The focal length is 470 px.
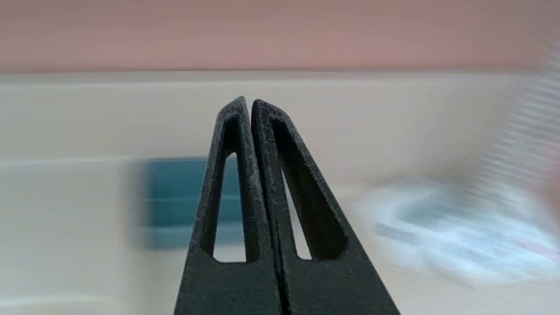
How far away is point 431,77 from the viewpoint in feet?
1.513

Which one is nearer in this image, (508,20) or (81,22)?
(81,22)

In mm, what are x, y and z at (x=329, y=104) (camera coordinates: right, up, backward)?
(45, 51, -447)

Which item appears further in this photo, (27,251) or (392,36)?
(392,36)

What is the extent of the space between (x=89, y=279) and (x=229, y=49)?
20.8 centimetres

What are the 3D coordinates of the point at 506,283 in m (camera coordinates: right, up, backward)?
(0.190, -0.106, -0.425)

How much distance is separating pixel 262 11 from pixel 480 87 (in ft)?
0.802

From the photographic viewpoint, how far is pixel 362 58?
1.413 ft

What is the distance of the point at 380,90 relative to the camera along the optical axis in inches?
17.70

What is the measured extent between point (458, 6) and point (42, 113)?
1.199 feet

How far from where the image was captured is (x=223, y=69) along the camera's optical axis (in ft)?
1.310

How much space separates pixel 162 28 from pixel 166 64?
38 millimetres

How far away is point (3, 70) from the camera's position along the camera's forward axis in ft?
1.129

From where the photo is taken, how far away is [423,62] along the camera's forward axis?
45.0 cm

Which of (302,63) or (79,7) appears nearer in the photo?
(79,7)

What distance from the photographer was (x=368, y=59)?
43.3cm

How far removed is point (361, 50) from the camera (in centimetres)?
42.2

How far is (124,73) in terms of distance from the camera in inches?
14.92

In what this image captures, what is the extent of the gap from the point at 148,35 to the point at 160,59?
28 mm

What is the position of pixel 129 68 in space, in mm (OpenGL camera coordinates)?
(-127, 75, -376)

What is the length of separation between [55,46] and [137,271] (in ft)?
0.600
